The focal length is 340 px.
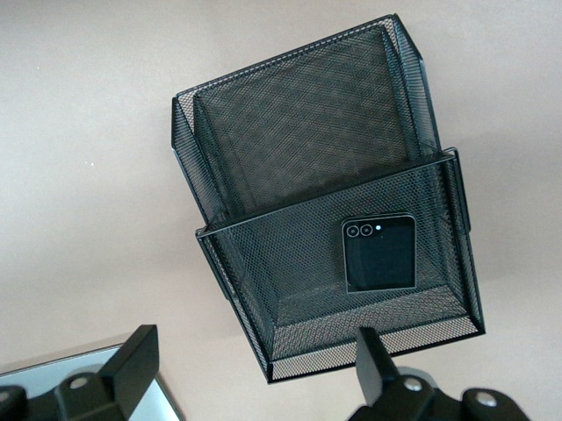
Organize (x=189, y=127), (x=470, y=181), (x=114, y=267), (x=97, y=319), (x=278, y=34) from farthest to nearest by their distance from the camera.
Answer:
(x=97, y=319) > (x=114, y=267) > (x=470, y=181) > (x=278, y=34) > (x=189, y=127)

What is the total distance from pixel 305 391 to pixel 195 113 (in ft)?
1.614

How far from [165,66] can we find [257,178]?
0.183m

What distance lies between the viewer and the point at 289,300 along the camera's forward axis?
1.704ft

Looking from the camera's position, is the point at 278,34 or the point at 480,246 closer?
the point at 278,34

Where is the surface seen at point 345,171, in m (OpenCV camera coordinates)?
(0.084, -0.054, 0.456)

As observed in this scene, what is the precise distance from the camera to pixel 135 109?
0.442 meters

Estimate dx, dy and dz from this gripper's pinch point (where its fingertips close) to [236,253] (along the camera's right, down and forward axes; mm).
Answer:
(-44, -10, 236)

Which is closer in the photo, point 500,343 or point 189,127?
point 189,127

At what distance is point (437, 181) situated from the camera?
34.5cm

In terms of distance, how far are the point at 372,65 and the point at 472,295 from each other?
0.936 ft

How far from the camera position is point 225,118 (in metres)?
0.440

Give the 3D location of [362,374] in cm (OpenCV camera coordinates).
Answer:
(3.2, 6.6, 13.7)

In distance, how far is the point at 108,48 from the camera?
1.375ft

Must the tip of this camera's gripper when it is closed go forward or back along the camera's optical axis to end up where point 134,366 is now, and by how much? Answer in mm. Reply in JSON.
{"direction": "back", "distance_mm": 39}

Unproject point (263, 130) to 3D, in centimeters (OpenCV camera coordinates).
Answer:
(-2.5, -10.7, 44.2)

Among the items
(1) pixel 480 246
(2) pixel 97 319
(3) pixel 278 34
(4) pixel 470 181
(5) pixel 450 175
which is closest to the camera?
(5) pixel 450 175

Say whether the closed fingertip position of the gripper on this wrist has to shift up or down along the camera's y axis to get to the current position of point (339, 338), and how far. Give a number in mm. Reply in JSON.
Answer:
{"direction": "down", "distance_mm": 93}

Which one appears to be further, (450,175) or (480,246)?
(480,246)

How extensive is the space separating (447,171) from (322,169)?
0.172m

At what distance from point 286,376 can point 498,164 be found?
1.245 feet

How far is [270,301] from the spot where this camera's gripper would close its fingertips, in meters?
0.337

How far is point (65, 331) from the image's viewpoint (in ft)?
1.879

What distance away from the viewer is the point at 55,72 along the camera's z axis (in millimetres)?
432

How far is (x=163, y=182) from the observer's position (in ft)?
1.558

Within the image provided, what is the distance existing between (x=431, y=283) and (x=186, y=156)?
35.2 centimetres

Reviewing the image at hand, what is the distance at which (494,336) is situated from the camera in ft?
1.750
